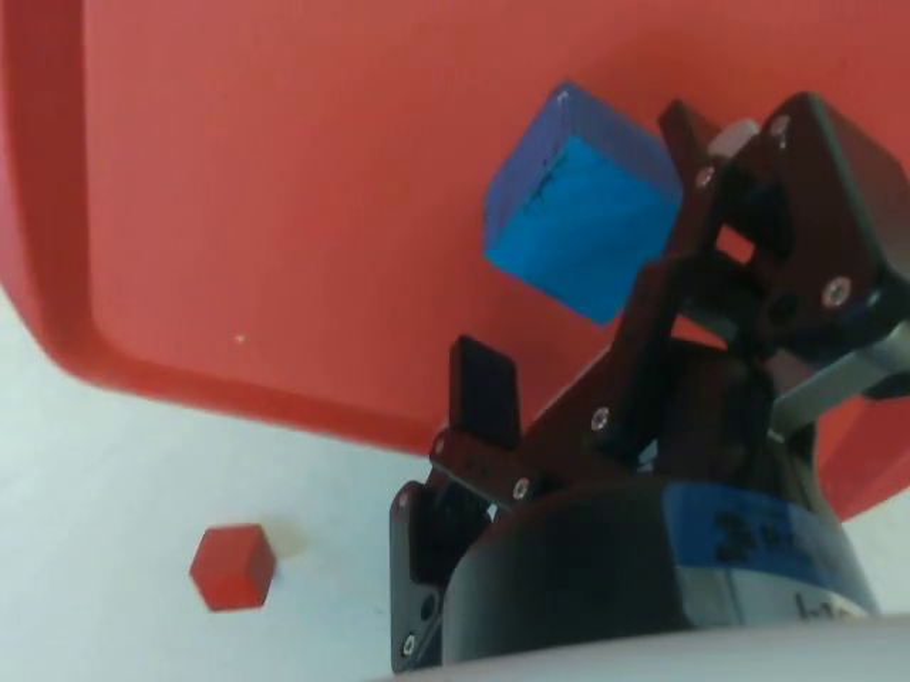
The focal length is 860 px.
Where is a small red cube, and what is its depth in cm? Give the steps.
Position in the image: (233, 564)
Endpoints: (191, 568), (275, 568)
Size in pixels = 275 - 191 = 84 px
Real size ≈ 4.2 cm
Distance from the camera = focal length × real size / size in pixels = 860 × 4.2 / 84 = 43.0 cm
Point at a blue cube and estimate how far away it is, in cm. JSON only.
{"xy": [579, 220], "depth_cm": 24.2}
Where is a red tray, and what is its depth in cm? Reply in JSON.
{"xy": [255, 171], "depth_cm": 31.3}
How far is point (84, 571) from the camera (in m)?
0.460
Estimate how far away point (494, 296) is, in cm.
33.9
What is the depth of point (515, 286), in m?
0.336
